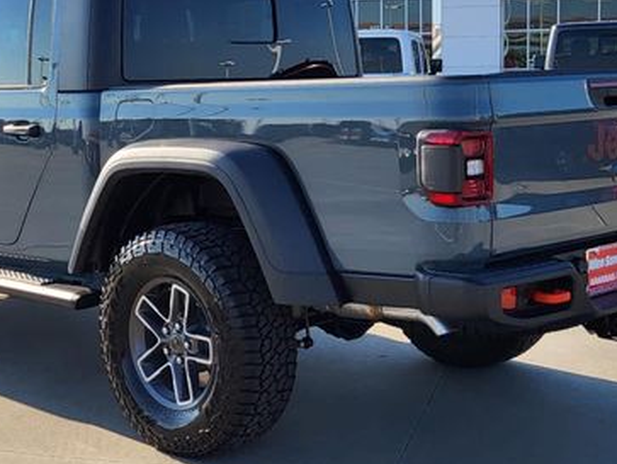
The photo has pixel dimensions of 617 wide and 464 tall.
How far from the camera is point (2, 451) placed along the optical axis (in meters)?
4.08

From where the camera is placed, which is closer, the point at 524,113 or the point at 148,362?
the point at 524,113

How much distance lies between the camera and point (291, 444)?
13.7 ft

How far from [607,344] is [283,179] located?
9.24ft

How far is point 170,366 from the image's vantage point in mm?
4006

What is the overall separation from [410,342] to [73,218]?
2222 mm

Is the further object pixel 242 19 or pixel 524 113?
pixel 242 19

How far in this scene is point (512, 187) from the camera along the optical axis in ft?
11.0

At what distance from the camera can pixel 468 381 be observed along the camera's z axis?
4.99 m

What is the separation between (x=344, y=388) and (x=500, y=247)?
5.80ft

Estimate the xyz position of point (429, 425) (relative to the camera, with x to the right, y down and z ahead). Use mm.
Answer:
(510, 822, 4385)

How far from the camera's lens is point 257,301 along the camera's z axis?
146 inches

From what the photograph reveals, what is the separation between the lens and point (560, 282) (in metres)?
3.37

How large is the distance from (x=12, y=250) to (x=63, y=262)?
350 millimetres

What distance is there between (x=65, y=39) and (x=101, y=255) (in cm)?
94

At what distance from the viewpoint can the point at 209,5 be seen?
15.2 ft

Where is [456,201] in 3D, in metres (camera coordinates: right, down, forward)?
(0.46, -0.10, 3.21)

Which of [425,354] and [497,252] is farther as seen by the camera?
[425,354]

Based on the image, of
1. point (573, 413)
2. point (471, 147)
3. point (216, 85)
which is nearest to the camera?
point (471, 147)

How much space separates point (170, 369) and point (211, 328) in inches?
16.6

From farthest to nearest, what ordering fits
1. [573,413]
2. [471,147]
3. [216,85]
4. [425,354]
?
1. [425,354]
2. [573,413]
3. [216,85]
4. [471,147]

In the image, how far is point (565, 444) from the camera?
419 centimetres

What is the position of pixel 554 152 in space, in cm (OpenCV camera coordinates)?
(84, -27, 349)
